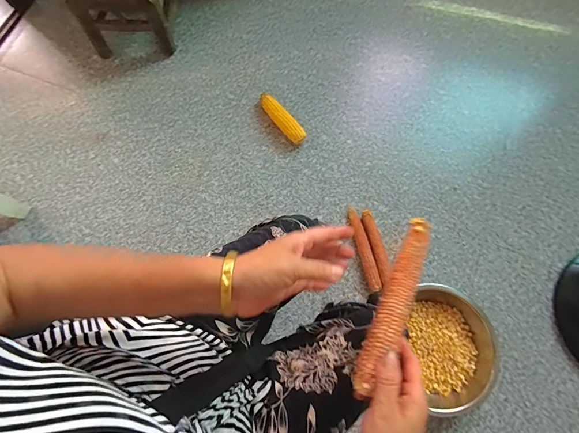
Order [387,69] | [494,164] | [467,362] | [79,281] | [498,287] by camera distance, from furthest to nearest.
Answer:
[387,69] → [494,164] → [498,287] → [467,362] → [79,281]

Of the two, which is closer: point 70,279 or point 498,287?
point 70,279

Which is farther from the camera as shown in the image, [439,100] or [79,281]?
[439,100]

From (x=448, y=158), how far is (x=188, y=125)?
2.604ft

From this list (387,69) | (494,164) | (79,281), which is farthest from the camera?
(387,69)

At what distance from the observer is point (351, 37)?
111.8cm

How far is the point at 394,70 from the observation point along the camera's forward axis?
1083 mm

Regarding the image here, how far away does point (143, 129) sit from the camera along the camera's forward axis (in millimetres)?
995

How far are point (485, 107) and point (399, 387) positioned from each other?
103.9 cm

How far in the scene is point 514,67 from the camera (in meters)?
1.11

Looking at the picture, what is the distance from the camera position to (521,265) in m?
0.90

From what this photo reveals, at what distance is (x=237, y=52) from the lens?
109.1 cm

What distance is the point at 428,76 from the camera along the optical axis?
1.08 m

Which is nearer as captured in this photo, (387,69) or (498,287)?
(498,287)

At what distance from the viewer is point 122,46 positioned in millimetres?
1066

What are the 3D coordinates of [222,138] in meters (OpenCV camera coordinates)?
(-0.204, -0.237, 0.994)

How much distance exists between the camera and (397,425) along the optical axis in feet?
0.92

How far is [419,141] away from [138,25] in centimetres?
90.0

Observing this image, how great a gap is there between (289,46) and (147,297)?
1.05m

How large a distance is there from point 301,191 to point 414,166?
34.7 centimetres

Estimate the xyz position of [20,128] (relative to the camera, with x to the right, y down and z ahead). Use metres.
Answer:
(-0.801, -0.264, 0.977)

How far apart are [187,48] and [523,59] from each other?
1.14 metres

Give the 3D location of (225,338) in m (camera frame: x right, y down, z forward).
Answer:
(-0.088, 0.167, 0.446)
